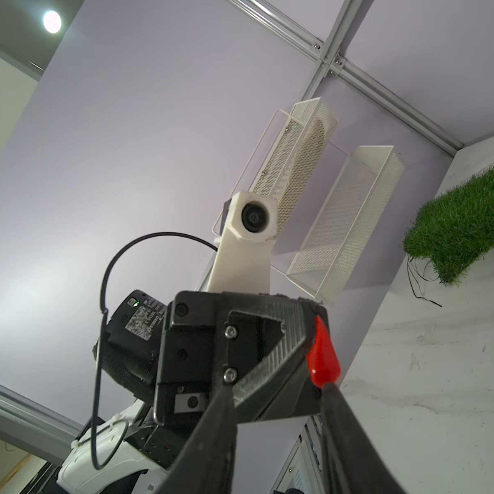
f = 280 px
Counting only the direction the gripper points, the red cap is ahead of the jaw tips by 0.5 in.
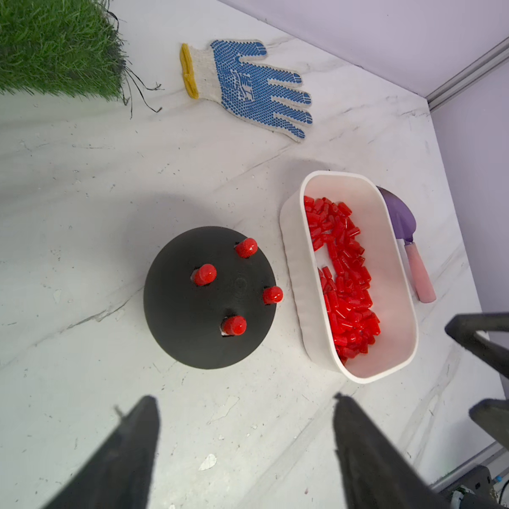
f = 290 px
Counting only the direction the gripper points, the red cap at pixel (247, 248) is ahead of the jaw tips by 5.2 in.
